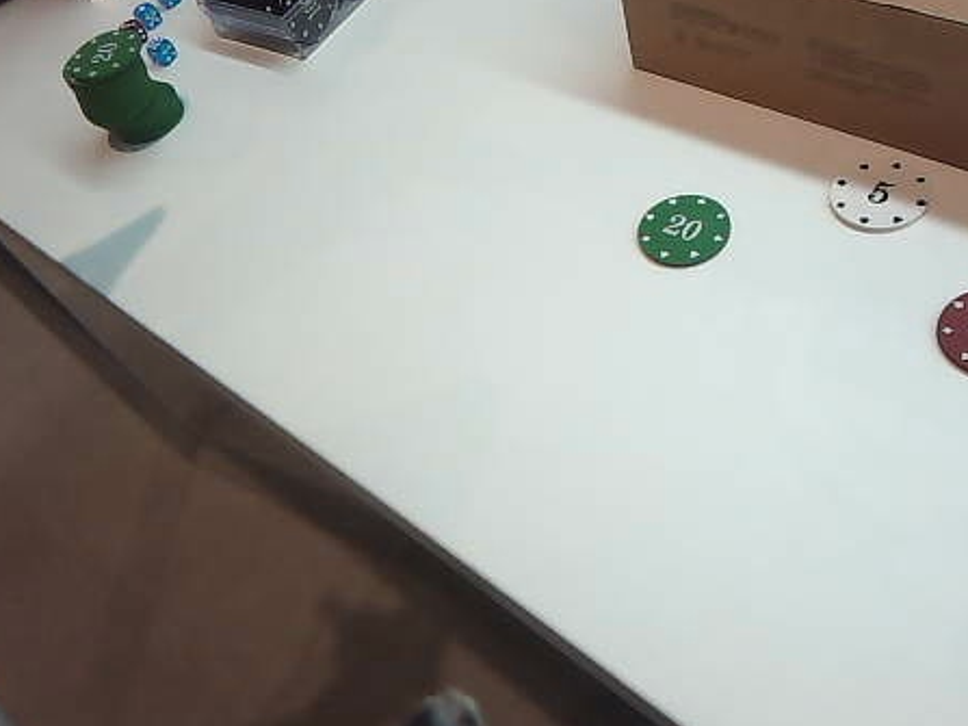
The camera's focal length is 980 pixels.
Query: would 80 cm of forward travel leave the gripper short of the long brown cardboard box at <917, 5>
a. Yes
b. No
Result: b
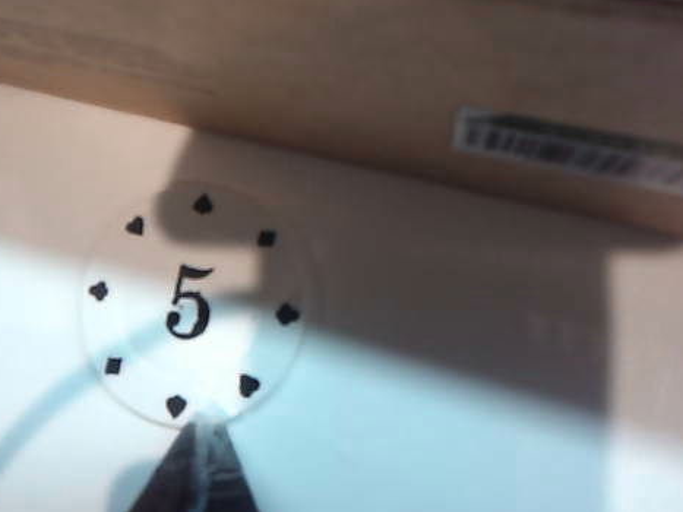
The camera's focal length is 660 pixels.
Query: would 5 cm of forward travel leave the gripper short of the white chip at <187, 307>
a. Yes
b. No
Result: b
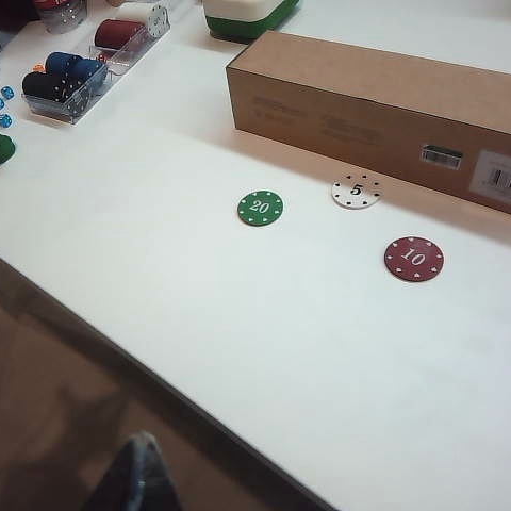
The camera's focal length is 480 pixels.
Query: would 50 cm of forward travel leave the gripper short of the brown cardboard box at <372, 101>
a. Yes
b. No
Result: b
